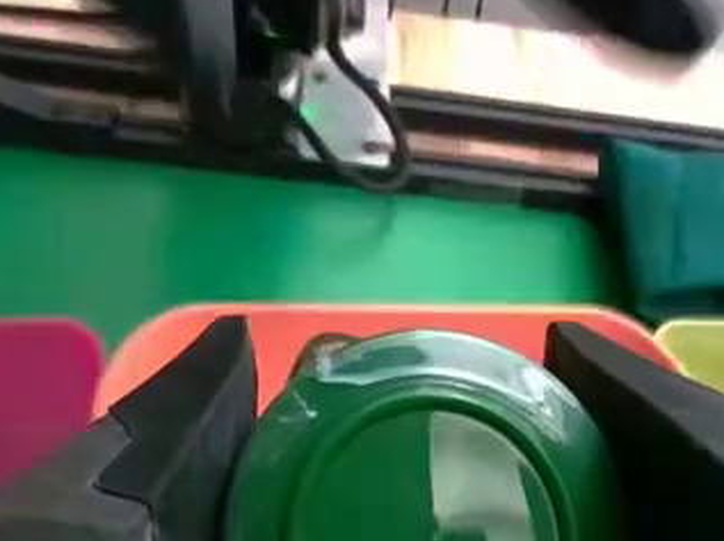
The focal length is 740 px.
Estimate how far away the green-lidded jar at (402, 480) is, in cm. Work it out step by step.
Actual size ≈ 3.7 cm
Edges: (234, 480), (613, 480)
Size in pixels = 613 − 234 = 379 px
Depth = focal length × actual size / size in pixels = 740 × 3.7 / 379 = 7.2 cm
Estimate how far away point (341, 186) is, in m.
0.41
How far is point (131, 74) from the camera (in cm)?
41.8
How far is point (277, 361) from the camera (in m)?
0.27
